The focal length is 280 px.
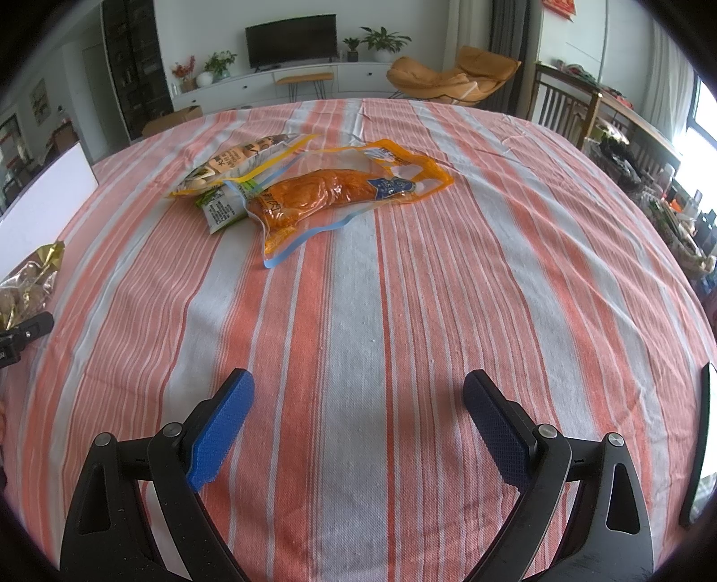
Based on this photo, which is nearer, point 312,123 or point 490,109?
point 312,123

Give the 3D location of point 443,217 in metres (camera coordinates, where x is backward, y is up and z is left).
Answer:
(-0.186, 0.057, -0.063)

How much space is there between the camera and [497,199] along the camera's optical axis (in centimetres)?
20.2

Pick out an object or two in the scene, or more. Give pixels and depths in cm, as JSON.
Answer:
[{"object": "orange pouch", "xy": [341, 193], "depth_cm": 18.9}, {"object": "peanut bag", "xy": [238, 161], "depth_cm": 19.3}, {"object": "striped cloth", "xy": [359, 278], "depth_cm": 15.2}]

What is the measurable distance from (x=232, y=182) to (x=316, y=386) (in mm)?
155

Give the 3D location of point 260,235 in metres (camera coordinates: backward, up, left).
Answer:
(-0.178, 0.042, 0.065)

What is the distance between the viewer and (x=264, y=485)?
88 mm

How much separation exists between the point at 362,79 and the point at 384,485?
2724 millimetres

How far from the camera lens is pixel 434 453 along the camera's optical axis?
9.7 centimetres

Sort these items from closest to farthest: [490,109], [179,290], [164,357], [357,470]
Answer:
[357,470], [164,357], [179,290], [490,109]

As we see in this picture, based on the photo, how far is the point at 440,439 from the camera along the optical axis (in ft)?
0.328

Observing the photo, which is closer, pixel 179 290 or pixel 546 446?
pixel 546 446

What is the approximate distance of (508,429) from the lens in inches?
2.68

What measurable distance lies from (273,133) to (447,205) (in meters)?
0.252

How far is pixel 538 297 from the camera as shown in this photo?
141mm

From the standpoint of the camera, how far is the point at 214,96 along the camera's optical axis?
1.950m

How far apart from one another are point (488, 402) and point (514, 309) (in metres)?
0.075

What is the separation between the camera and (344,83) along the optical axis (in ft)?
6.372
